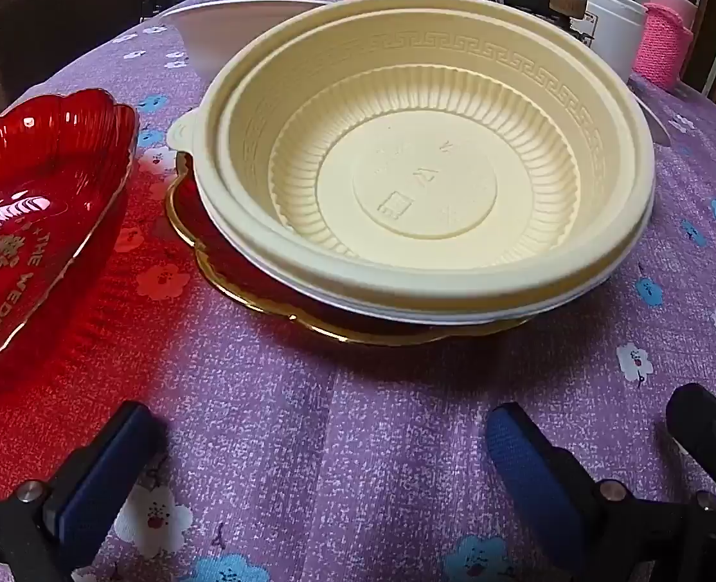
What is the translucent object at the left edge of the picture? A red dish
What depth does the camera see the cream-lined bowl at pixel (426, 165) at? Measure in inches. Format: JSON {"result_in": 6.0}
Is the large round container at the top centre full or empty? Empty
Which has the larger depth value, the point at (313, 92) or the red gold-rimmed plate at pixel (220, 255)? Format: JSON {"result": "point at (313, 92)"}
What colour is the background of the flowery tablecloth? Purple
